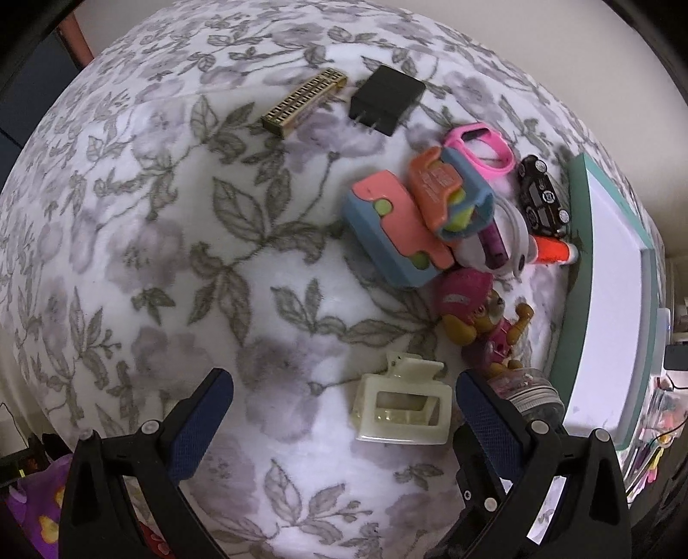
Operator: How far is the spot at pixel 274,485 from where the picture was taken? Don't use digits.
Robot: thirteen centimetres
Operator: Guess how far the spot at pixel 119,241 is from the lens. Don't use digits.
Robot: fourteen centimetres
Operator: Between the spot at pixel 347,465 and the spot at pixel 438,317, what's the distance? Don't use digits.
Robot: eleven centimetres
